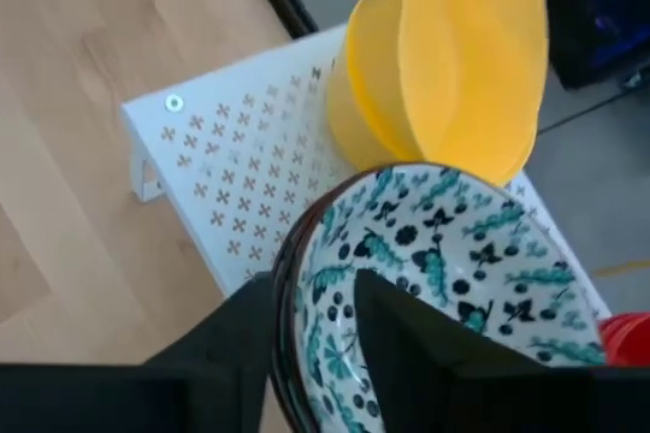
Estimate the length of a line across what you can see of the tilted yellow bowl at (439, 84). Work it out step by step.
Real size ~ 11.5 cm
Edge pixels: (332, 72), (542, 95)
Apparent size = sqrt((542 - 332)**2 + (95 - 72)**2) = 211 px
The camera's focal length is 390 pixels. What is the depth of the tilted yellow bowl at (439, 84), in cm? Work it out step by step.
Depth = focal length * real size / apparent size = 390 * 11.5 / 211 = 21.3 cm
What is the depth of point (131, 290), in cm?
29.6
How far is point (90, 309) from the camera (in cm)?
28.5
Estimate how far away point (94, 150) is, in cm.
31.0
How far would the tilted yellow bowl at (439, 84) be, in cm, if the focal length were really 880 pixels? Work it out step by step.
Depth = focal length * real size / apparent size = 880 * 11.5 / 211 = 48.0 cm
